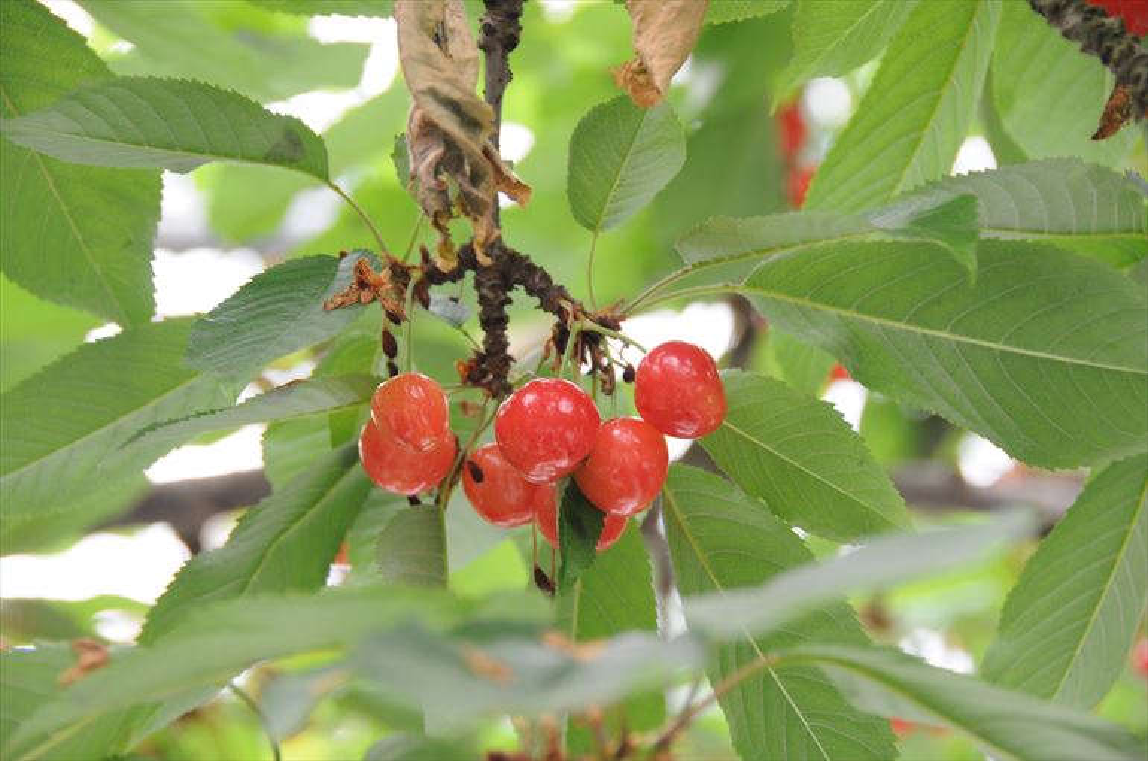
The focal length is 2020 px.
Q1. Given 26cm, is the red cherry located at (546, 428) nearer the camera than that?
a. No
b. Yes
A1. a

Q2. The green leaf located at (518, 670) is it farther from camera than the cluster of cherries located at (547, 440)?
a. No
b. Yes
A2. a

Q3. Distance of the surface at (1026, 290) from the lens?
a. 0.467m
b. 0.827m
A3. a

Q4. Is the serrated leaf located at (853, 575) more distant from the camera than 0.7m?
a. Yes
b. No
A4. b

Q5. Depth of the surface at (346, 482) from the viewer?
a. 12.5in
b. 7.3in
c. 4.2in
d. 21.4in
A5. d

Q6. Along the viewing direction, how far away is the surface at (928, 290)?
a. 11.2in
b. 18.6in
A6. b

